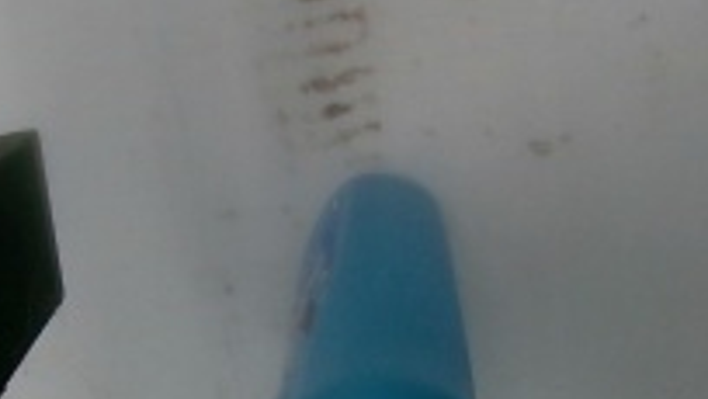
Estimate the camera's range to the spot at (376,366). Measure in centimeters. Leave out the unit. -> 15.8
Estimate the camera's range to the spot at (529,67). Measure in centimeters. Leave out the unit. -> 28.2
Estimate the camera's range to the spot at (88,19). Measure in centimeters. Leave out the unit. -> 28.3
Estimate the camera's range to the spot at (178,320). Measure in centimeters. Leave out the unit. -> 31.8
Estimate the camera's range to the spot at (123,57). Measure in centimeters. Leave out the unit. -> 28.7
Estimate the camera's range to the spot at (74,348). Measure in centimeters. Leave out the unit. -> 32.4
